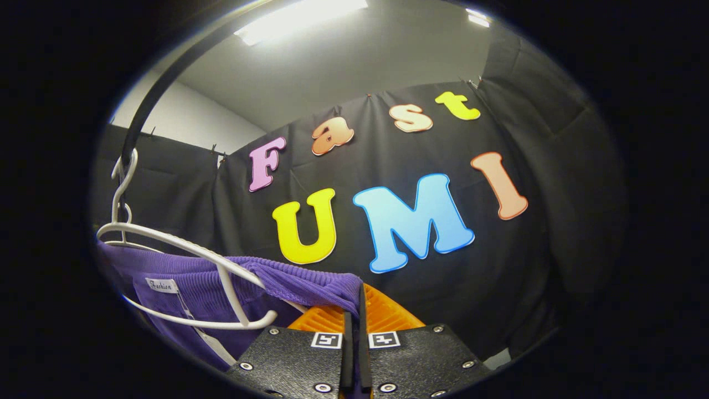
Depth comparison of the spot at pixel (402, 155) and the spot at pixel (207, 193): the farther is the spot at pixel (207, 193).
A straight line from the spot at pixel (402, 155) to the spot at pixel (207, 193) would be 1.151 meters long.
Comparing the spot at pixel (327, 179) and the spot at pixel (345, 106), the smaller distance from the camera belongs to the spot at pixel (327, 179).
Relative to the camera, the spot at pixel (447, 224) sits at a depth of 0.485 meters.
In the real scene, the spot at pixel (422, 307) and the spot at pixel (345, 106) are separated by 1.120 meters, point to point.
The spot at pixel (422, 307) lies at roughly 0.400 meters from the camera.
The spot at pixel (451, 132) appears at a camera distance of 0.608 meters.
